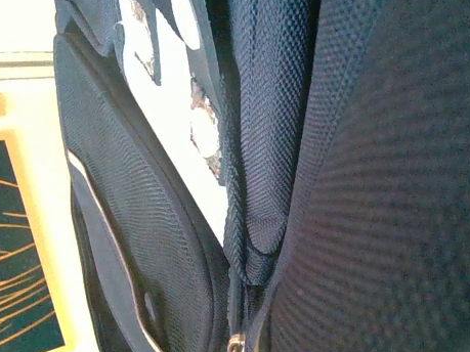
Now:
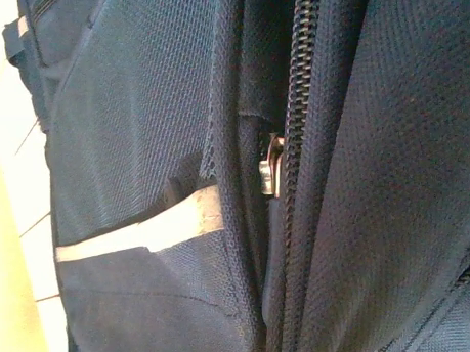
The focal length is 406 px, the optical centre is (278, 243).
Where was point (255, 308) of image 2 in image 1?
moved
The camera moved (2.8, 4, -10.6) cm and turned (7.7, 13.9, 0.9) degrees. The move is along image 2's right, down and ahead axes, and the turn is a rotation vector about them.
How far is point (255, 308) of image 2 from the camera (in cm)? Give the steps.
Same point in image 1: it moved, so can't triangulate
Estimated depth ≈ 9.3 cm
